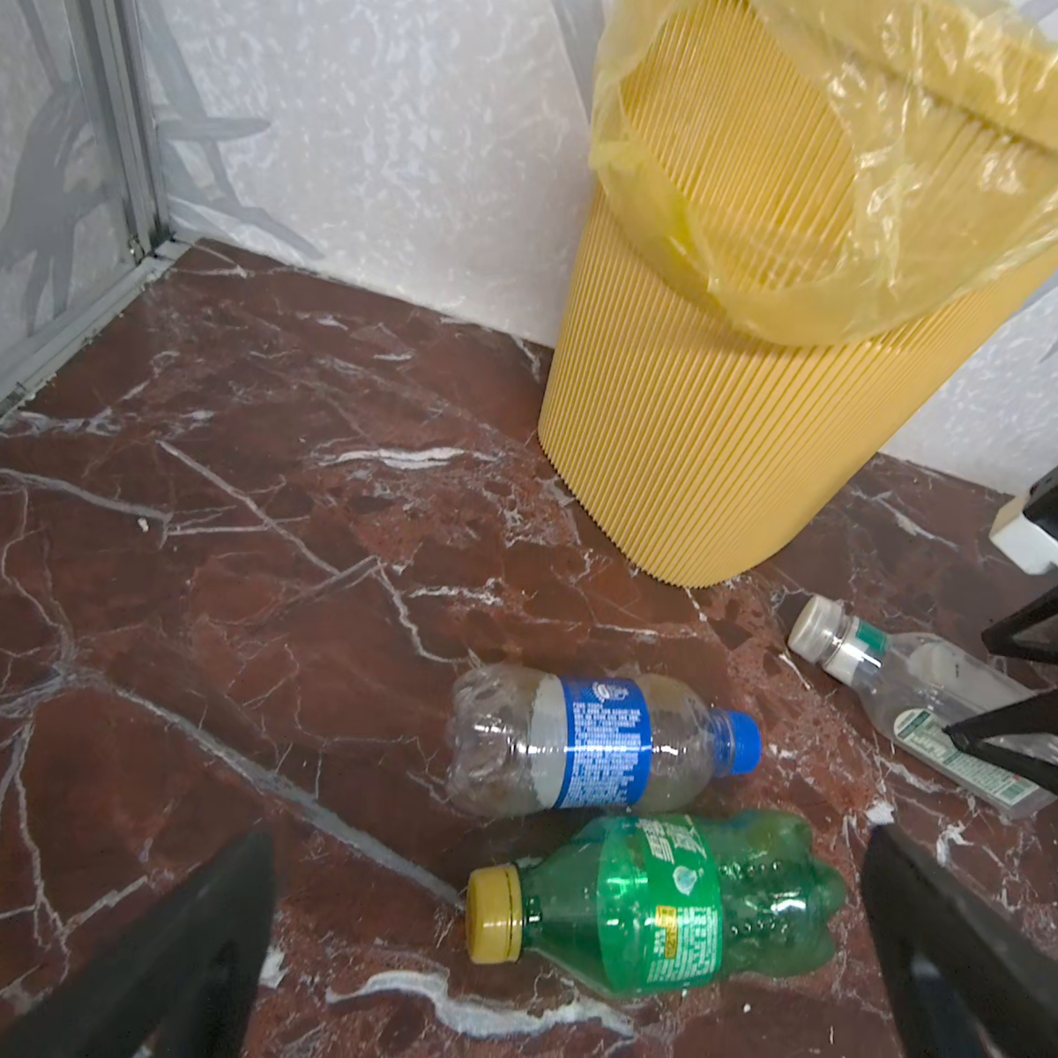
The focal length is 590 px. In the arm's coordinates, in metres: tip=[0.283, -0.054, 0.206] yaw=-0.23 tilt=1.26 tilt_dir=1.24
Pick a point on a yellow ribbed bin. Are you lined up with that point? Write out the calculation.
Yellow ribbed bin: pixel (707, 431)
Where the gripper would land if lowered vertically: (404, 1038)
Error right in the image ≈ 0.106 m
Error up in the image ≈ 0.233 m
Image right, in the arm's axes = (cos(yaw), sin(yaw)) = (cos(-0.23), sin(-0.23)) = (0.974, -0.228)
Image up, in the arm's axes = (-sin(yaw), cos(yaw)) = (0.228, 0.974)
Move = error right × image right + error up × image up = 0.106 × (0.974, -0.228) + 0.233 × (0.228, 0.974) = (0.156, 0.203) m
Goal = tip + move = (0.283, -0.054) + (0.156, 0.203) = (0.439, 0.149) m
Distance to move = √(0.156² + 0.203²) = 0.256 m
Lined up (within 0.02 m)? 0.256 ≥ 0.02, so no
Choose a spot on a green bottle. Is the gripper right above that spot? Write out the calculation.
Green bottle: pixel (672, 901)
Where the gripper would land if lowered vertically: (404, 1038)
Error right in the image ≈ 0.088 m
Error up in the image ≈ 0.034 m
Image right, in the arm's axes = (cos(yaw), sin(yaw)) = (cos(-0.23), sin(-0.23)) = (0.974, -0.228)
Image up, in the arm's axes = (-sin(yaw), cos(yaw)) = (0.228, 0.974)
Move = error right × image right + error up × image up = 0.088 × (0.974, -0.228) + 0.034 × (0.228, 0.974) = (0.093, 0.013) m
Goal = tip + move = (0.283, -0.054) + (0.093, 0.013) = (0.376, -0.041) m
Distance to move = √(0.093² + 0.013²) = 0.094 m
Lined up (within 0.02 m)? 0.094 ≥ 0.02, so no
